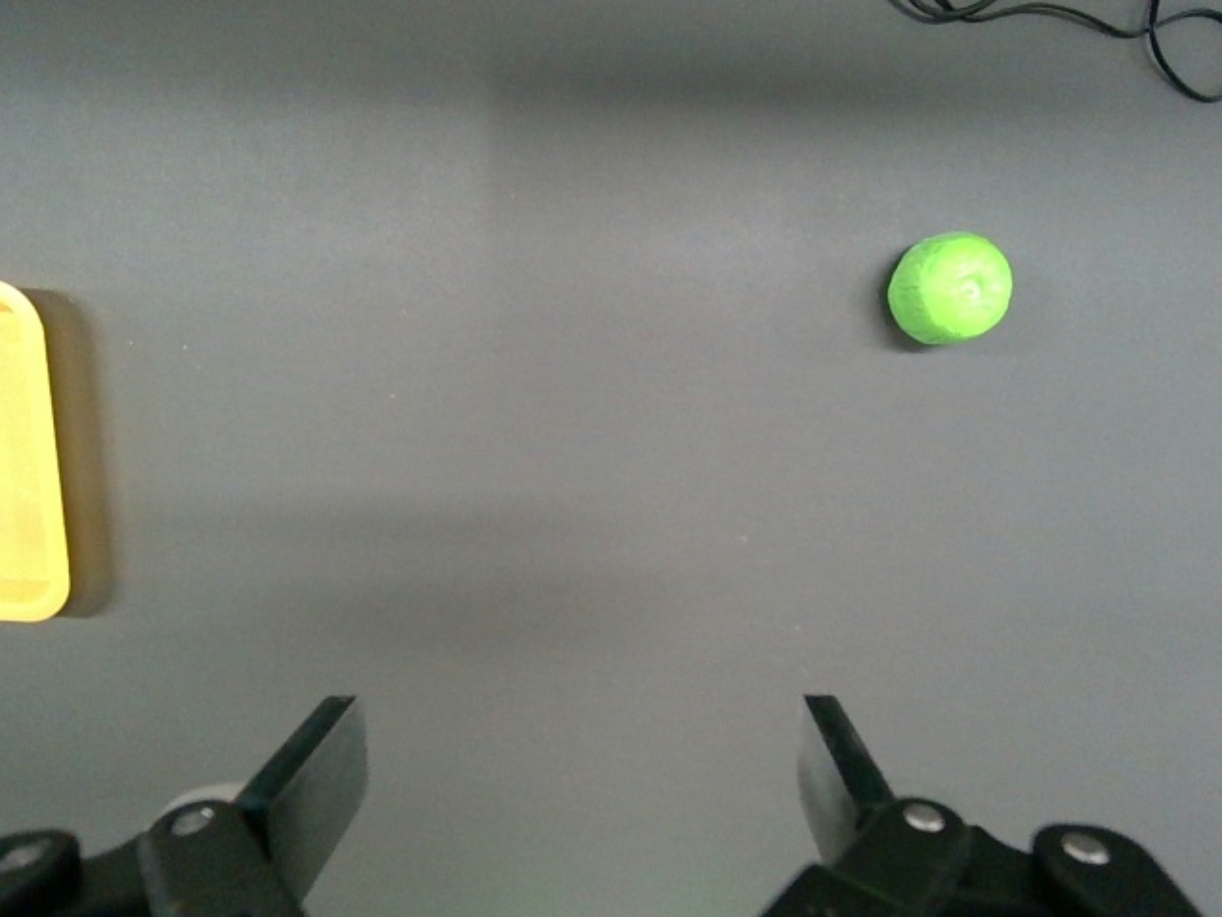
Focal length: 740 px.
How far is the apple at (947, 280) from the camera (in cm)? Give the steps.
Actual size ≈ 7.1 cm
Endpoints: (936, 235), (963, 341)
Size in pixels = √((963 - 936)² + (341 - 235)²) = 109 px
Distance = focal length · actual size / size in pixels = 740 · 7.1 / 109 = 48.2 cm
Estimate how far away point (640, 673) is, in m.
0.596
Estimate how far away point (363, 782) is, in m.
0.151
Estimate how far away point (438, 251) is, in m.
0.536
